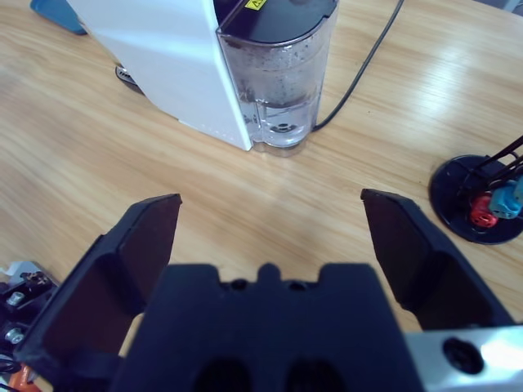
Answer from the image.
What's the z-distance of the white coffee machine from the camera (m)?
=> 0.208 m
